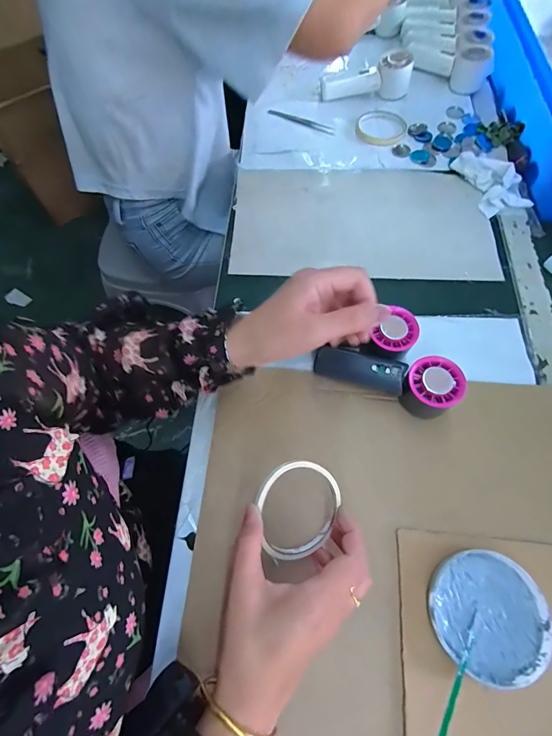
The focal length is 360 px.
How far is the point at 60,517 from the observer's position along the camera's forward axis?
0.645 feet

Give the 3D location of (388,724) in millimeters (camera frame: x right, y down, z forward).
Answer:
(99, 312, 316)

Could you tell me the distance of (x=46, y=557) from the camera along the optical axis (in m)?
0.182

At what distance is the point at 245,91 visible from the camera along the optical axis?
0.523 m

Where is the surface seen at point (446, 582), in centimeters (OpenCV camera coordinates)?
(16.0, 20.2, 34.0)

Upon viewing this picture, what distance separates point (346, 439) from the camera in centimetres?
41.6

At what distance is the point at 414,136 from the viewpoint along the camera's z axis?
616 mm

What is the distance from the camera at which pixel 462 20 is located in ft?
2.198

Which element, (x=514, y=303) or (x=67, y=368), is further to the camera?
(x=514, y=303)

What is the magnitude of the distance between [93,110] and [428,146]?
1.718 feet

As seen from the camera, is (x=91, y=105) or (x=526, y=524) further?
(x=91, y=105)

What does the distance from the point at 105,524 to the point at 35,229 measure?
163.8cm

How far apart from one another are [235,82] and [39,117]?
996 millimetres

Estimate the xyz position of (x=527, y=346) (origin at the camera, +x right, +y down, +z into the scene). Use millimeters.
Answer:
(314, -27, 453)

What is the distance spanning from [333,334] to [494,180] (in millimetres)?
461

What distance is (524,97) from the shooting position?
0.643 metres

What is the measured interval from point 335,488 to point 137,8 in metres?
0.570

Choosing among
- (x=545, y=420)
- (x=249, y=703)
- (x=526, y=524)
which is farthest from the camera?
(x=545, y=420)

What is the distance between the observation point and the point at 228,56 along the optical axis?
460 millimetres

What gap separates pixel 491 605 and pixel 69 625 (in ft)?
1.149

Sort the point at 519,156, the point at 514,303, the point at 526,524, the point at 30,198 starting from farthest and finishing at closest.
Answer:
the point at 30,198
the point at 519,156
the point at 514,303
the point at 526,524

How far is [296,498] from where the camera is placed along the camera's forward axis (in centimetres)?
36.5

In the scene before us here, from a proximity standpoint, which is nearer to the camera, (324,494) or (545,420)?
(324,494)
